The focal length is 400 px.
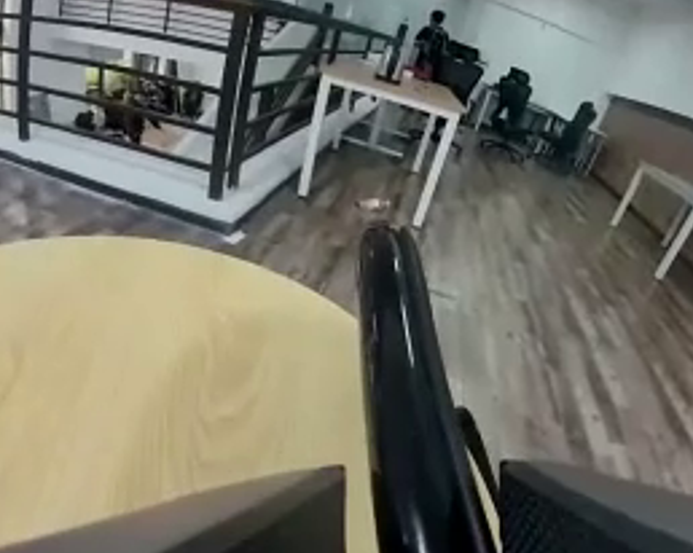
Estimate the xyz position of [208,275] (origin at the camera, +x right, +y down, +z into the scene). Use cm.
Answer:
(-14.5, -0.1, 42.5)

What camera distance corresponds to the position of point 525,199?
346.2cm

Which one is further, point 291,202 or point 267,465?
point 291,202

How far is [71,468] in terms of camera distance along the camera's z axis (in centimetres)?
23.8

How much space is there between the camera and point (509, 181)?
3.926m

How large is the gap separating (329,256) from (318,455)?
5.371 feet

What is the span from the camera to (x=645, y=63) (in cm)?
434.2

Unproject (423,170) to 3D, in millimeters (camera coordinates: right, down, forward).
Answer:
(648, -930, 3399)

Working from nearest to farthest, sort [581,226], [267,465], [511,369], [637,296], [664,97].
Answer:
[267,465]
[511,369]
[637,296]
[581,226]
[664,97]

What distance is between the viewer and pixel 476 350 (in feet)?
5.077

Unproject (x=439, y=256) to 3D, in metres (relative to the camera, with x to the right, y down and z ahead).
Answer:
(0.501, -0.111, 2.156)

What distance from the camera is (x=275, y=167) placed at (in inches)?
94.52

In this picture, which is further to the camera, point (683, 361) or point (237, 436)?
point (683, 361)

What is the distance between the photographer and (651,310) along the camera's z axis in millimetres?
2197

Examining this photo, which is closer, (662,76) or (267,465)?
(267,465)

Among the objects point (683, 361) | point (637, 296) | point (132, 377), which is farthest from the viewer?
point (637, 296)

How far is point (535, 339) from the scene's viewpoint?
5.539ft

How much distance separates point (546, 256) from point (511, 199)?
1.016 meters

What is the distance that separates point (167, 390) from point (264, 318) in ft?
0.382

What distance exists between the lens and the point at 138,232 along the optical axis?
173.4cm

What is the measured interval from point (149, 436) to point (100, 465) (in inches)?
1.53

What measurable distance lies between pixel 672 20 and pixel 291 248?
594.5cm

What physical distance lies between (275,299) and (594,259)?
9.826 ft
